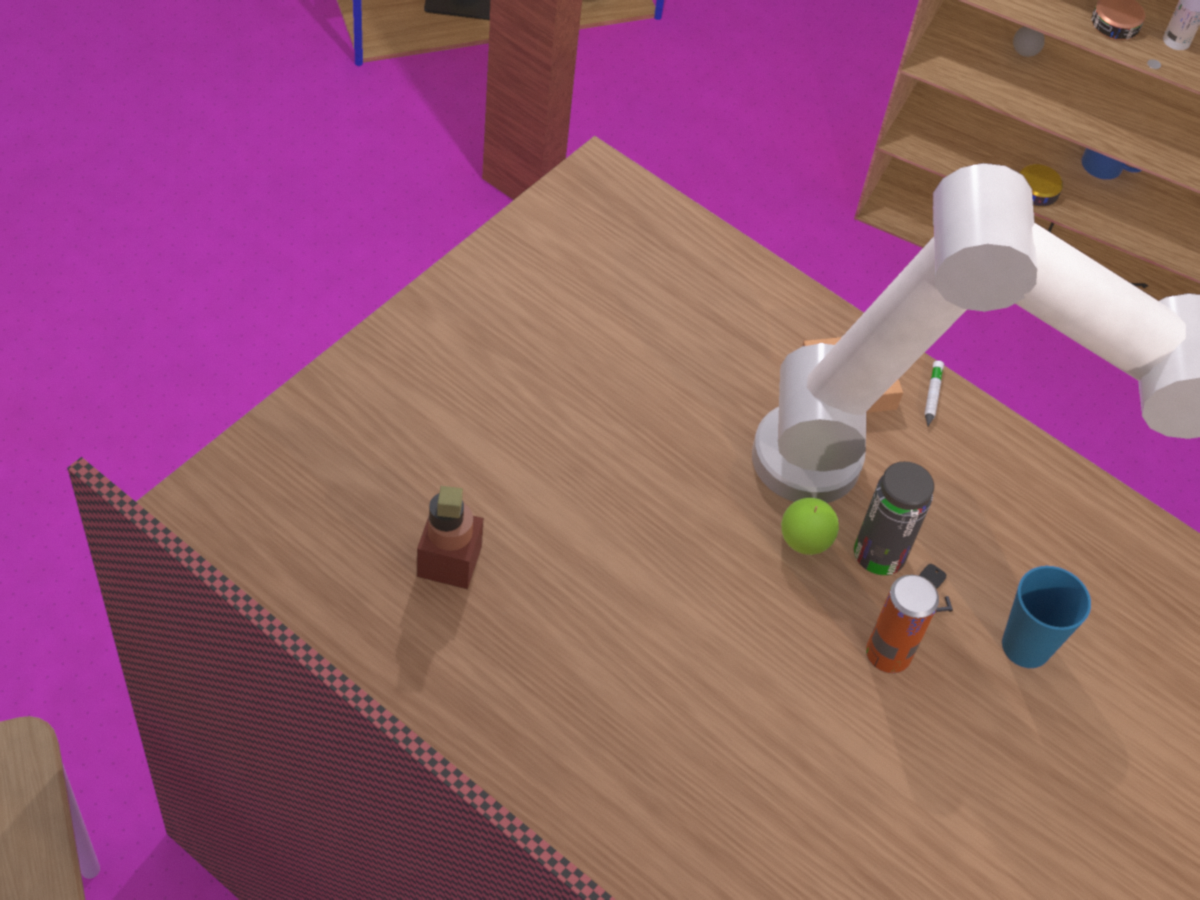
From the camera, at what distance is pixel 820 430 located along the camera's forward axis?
79.56 inches

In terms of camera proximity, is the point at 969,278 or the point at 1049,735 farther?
the point at 1049,735

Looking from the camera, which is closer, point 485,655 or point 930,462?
point 485,655

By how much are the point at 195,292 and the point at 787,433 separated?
1.64 meters

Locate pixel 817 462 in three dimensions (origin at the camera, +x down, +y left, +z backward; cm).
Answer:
(1.5, -25.3, -207.1)

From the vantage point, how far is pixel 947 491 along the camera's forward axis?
7.073 feet

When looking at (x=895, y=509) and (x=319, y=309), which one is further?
(x=319, y=309)

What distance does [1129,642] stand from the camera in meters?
2.05

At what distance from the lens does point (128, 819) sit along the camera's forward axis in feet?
8.91

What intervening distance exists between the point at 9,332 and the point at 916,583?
6.430 ft

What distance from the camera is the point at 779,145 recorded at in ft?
12.08

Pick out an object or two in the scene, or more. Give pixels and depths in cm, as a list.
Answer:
- can (902, 623): 191.2 cm
- jar (894, 518): 197.6 cm

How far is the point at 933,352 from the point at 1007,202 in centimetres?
162.5

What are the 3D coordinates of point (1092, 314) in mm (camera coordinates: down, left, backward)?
(-137, -498, -1800)

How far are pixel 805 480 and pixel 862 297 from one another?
1421mm

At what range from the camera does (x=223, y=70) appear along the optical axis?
12.025 ft

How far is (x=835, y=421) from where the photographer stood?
200.5 cm

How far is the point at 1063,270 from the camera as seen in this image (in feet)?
5.88
